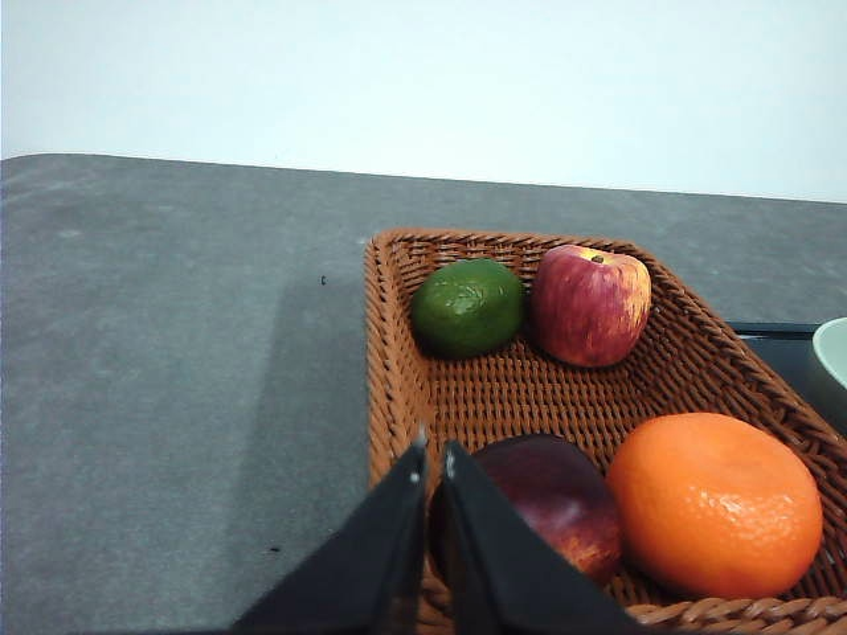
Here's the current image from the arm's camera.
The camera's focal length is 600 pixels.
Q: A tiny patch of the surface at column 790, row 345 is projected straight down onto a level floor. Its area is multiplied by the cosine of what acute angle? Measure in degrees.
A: 3
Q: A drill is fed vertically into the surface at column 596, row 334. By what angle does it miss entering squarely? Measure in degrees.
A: 88
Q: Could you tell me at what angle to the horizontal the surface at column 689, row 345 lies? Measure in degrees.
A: 65
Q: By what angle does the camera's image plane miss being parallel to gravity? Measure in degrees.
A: 30
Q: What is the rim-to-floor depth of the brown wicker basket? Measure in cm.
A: 5.5
